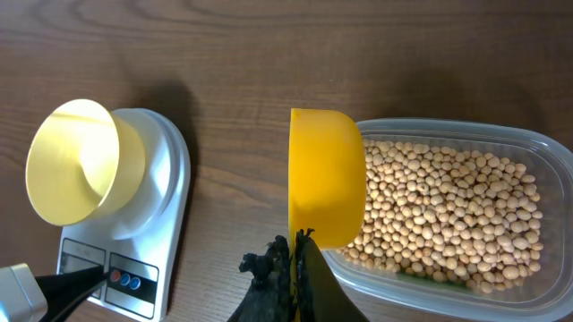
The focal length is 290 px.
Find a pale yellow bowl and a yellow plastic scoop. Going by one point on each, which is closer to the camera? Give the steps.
Pale yellow bowl: pixel (86, 156), depth ≈ 31.6 cm
Yellow plastic scoop: pixel (327, 164), depth ≈ 11.1 cm
Comparison: 11.1 < 31.6
Answer: yellow plastic scoop
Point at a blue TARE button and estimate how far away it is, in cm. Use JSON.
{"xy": [136, 282], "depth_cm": 30.0}
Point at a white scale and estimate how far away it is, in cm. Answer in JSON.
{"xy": [124, 241], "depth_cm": 30.9}
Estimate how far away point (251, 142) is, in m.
0.31
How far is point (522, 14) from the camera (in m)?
0.25
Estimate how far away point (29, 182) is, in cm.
28.1
